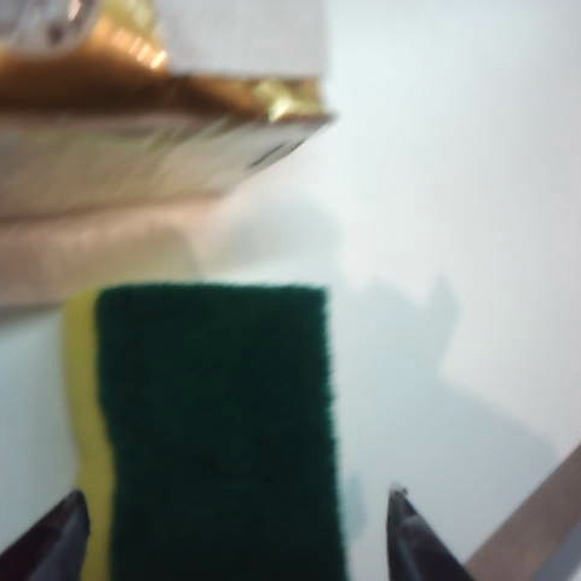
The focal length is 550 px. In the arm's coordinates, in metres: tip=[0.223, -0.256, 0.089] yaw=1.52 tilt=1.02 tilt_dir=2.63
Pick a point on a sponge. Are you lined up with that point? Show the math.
Sponge: at (213, 424)
Going straight down, the gripper lands at: (130, 505)
Error right in the image ≈ 0.015 m
Error up in the image ≈ 0.019 m
Image right, in the arm's axes = (cos(yaw), sin(yaw)) = (cos(1.52), sin(1.52)) = (0.051, 0.999)
Image up, in the arm's axes = (-sin(yaw), cos(yaw)) = (-0.999, 0.051)
Move = error right · image right + error up · image up = 0.015 · (0.051, 0.999) + 0.019 · (-0.999, 0.051) = (-0.018, 0.016) m
New position = tip + move = (0.223, -0.256) + (-0.018, 0.016) = (0.205, -0.240) m
Distance to move = √((-0.018)² + 0.016²) = 0.024 m
Lined up (within 0.02 m)? 0.024 ≥ 0.02, so no
